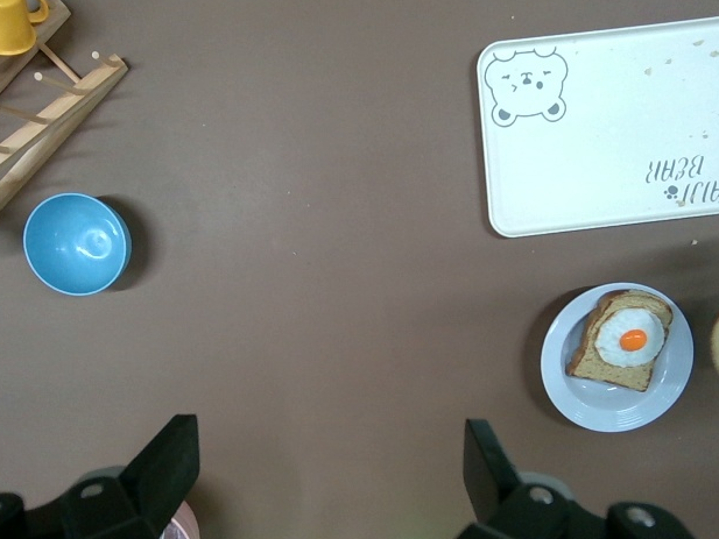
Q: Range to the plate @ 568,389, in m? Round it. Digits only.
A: 0.65
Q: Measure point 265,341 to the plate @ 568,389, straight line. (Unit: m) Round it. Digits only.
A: 0.45
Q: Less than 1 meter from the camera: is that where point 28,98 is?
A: Yes
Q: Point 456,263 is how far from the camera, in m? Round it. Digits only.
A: 0.65
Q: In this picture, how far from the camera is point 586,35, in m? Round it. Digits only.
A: 0.62
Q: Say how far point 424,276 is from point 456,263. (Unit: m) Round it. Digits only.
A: 0.05
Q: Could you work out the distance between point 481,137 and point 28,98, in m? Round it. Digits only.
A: 0.63
